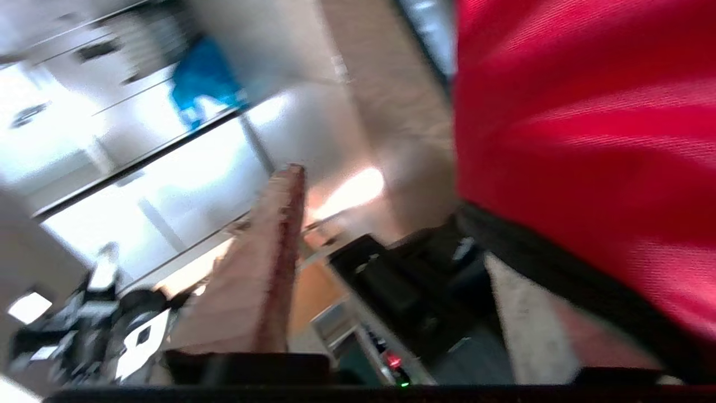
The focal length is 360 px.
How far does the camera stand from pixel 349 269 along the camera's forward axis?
52.3cm

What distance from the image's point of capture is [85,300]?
22.64 inches

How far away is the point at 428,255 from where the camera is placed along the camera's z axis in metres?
0.508

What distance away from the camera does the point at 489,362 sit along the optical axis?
36.9 cm

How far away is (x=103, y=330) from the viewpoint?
59.5cm

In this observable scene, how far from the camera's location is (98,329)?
59.0 cm

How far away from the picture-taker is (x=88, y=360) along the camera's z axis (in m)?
0.588

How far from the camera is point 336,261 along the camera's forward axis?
21.60 inches

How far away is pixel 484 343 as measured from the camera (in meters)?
0.377
